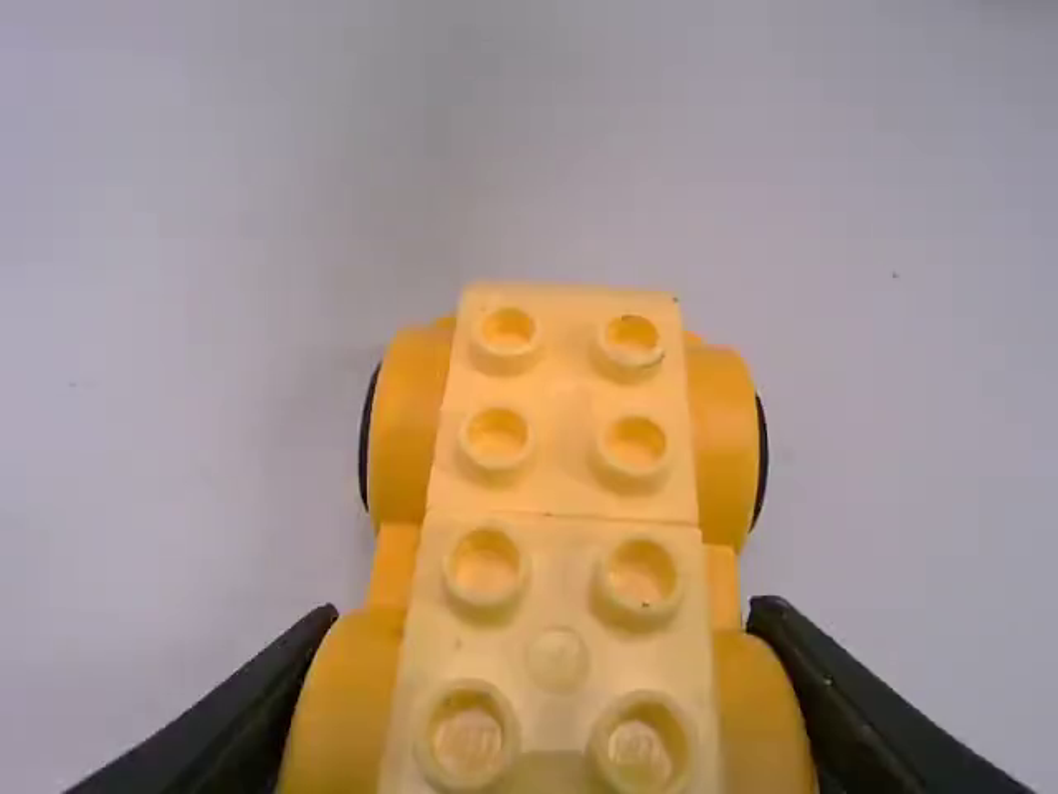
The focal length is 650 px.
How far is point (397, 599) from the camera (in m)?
0.082
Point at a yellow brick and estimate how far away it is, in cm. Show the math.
Location: (556, 670)
Edge pixels: (402, 652), (710, 652)
Span in the image = 710 - 402 = 308 px
Physical span ≈ 3.3 cm
Distance = focal length * physical span / span in the image = 650 * 3.3 / 308 = 7.0 cm
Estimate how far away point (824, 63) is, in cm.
21.1
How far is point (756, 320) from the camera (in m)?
0.146
